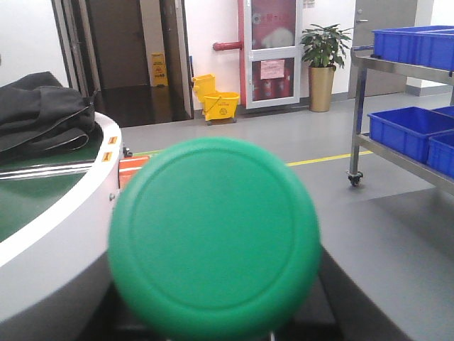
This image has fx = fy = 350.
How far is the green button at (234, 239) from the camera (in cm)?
7.1
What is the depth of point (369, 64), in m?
2.071
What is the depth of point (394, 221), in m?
2.065
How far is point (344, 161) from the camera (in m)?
2.900
